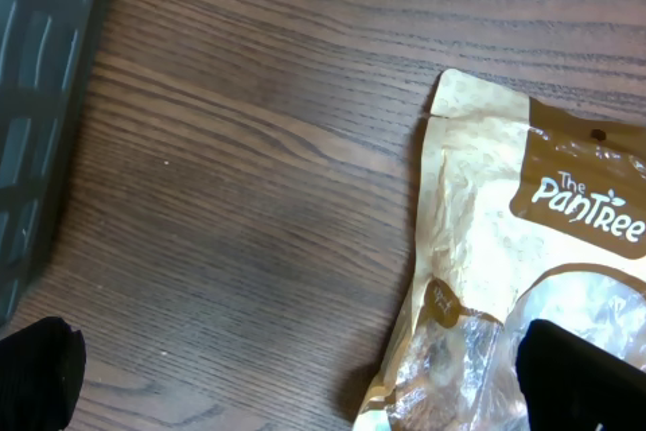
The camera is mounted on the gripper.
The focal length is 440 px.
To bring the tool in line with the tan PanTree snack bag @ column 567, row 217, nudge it right.
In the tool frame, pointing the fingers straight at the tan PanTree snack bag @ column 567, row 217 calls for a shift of 12.7 cm right and 2.4 cm down.
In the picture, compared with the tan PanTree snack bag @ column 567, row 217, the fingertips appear lower.
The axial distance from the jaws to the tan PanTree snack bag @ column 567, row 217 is 9.8 cm.
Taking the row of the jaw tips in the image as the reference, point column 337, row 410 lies below it.
